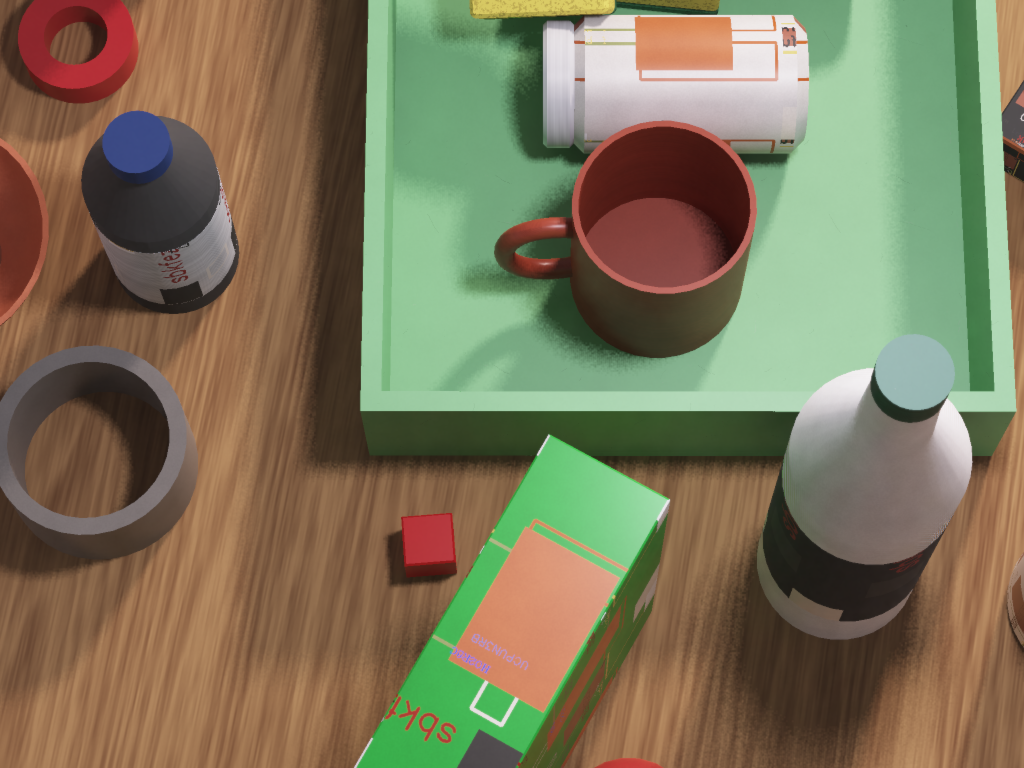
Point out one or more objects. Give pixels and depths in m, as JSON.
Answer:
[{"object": "mug", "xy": [650, 235], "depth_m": 1.413}]

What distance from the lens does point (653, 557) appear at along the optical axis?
122.7cm

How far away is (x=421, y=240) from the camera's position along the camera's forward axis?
1417mm

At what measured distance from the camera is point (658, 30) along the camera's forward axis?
138.0 cm

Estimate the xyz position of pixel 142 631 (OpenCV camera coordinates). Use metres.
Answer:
(-0.175, 0.117, 1.363)

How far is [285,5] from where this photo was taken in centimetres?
145.9

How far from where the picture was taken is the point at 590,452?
54.38 inches

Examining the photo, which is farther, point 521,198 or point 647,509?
point 521,198

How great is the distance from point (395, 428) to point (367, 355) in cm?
4.1

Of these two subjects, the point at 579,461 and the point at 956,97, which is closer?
the point at 579,461

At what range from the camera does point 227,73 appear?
1.448 meters

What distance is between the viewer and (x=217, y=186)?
1.325 meters

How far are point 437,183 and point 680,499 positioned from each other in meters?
0.200

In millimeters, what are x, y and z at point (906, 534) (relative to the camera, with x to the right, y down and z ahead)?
(162, 62, 1178)

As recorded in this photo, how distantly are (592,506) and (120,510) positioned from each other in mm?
271

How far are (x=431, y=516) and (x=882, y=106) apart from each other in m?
0.311

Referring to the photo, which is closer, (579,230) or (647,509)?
(647,509)

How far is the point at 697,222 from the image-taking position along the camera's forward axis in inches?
55.68
